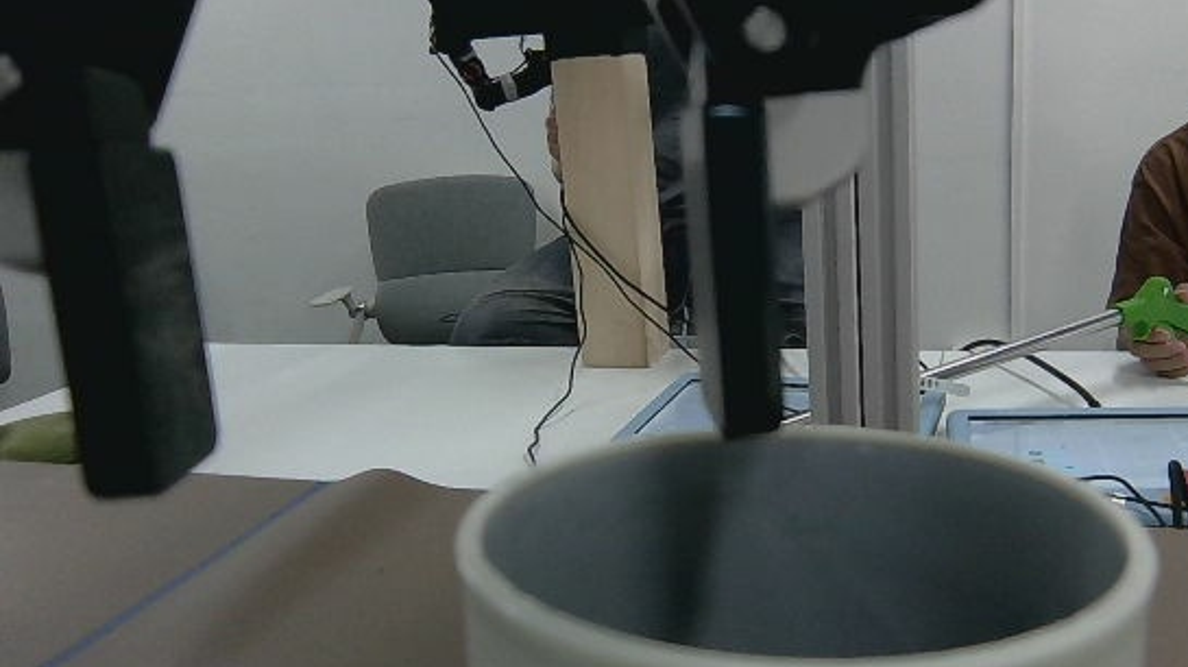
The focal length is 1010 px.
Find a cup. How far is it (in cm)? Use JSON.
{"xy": [807, 637], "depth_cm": 16.2}
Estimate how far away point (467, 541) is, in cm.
11.8
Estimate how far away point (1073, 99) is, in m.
2.306
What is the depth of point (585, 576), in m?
0.147
